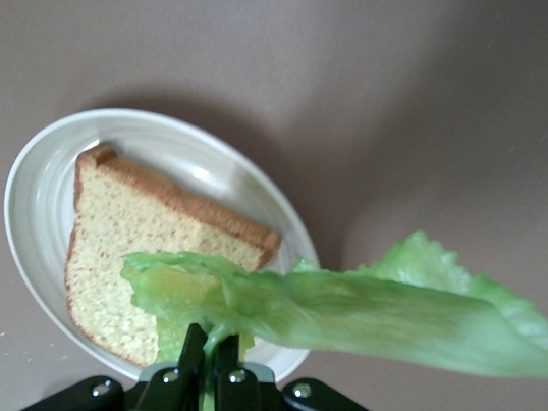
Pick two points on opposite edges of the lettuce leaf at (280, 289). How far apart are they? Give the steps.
Real span: about 14.5 cm
Edge pixels: (123, 276), (537, 311)
Span in the image = sqrt((537 - 123)^2 + (311 - 276)^2) = 415 px
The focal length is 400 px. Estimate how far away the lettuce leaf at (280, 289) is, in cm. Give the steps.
Depth = focal length * real span / span in the image = 400 * 14.5 / 415 = 14.0 cm
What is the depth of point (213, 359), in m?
0.134
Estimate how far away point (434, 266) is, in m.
0.141
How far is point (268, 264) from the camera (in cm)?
22.3
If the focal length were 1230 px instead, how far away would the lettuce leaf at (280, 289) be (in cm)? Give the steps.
Depth = focal length * real span / span in the image = 1230 * 14.5 / 415 = 43.0 cm
